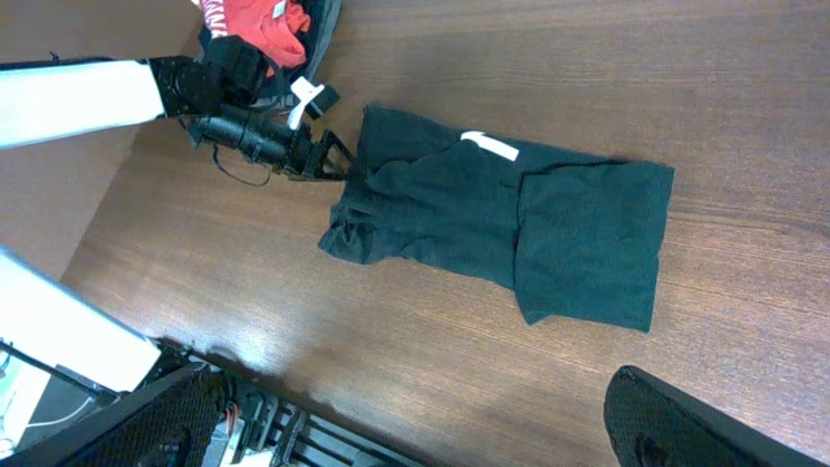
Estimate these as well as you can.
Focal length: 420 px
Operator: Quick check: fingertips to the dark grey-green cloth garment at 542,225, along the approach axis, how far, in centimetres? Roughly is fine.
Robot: 36 cm
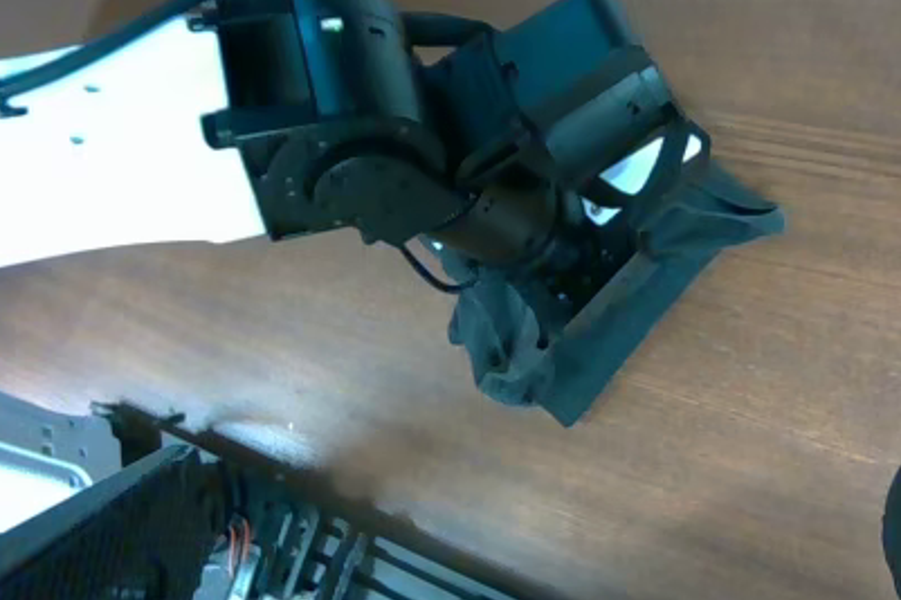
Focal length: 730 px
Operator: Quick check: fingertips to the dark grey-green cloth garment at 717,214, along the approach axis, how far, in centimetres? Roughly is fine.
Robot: 38 cm
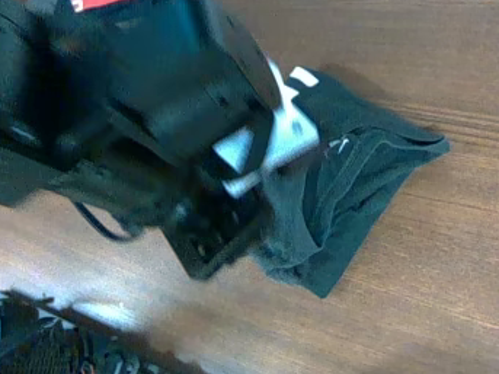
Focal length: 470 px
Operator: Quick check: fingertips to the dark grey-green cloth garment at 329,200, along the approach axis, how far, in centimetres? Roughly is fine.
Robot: 37 cm
